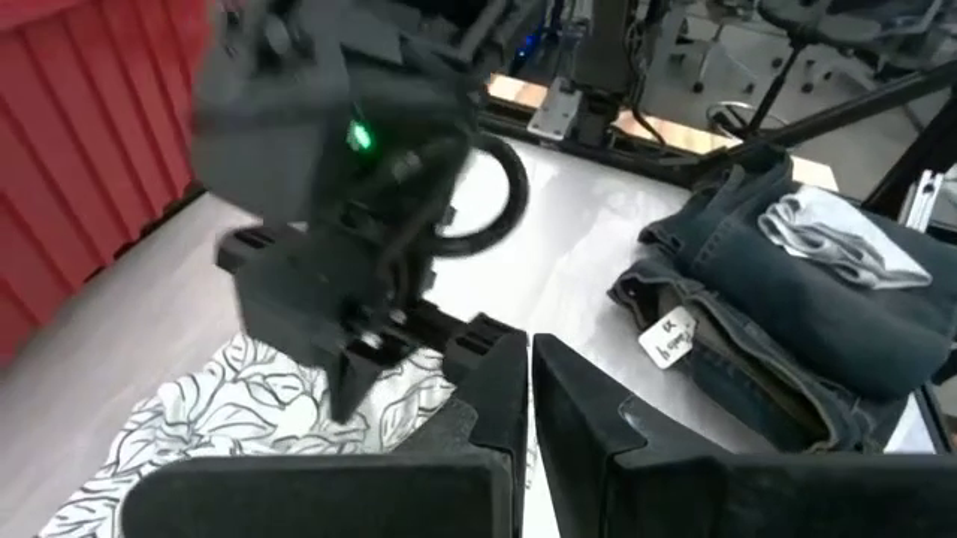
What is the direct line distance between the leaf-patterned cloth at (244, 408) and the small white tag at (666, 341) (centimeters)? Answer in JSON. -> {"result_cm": 34.1}
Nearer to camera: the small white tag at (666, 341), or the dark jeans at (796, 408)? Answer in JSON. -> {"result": "dark jeans"}
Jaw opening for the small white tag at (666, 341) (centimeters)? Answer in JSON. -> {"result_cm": 3.3}
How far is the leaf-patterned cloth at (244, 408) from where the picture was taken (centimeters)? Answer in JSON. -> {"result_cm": 34.8}
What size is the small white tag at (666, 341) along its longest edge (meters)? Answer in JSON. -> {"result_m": 0.049}
